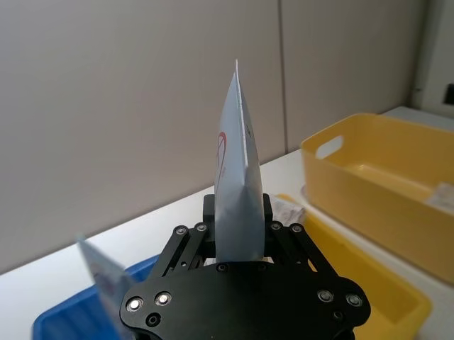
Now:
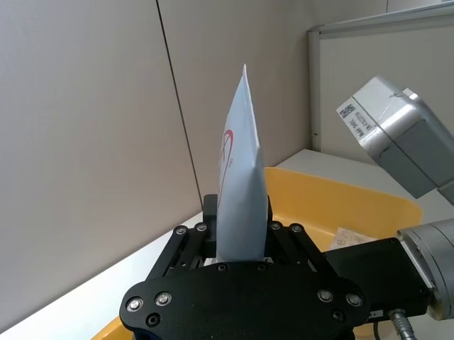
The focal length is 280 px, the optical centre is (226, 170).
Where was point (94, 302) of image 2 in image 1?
[190, 219]
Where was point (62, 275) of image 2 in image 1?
[164, 192]
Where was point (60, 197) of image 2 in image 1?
[170, 122]
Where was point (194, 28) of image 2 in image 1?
out of view
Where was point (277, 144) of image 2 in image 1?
[371, 96]
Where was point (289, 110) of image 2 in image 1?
[391, 59]
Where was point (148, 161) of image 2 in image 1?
[245, 98]
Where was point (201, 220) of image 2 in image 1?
[285, 164]
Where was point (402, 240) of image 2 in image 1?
out of view
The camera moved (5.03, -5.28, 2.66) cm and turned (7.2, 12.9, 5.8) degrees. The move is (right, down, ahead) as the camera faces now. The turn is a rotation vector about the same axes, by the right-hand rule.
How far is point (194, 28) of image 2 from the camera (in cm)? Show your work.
Same point in image 1: out of view, so can't triangulate
Depth ≈ 50.7 cm
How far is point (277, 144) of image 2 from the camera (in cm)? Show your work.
Same point in image 1: (371, 96)
Lens distortion: small
With the camera's turn undone = (371, 96) rotated by (-7.2, -12.9, -5.8) degrees = (290, 127)
Parallax in y = 127 - 144 = -17 px
Pixels from centre = 127 - 170 = -43 px
Depth = (focal length · move down - pixels from centre · move ahead) / parallax = (280 · (-5.28) - (-43) · 2.66) / (-17) = (-1478.4 - (-114.38)) / (-17) = -1364.02 / (-17) = 80.2 cm
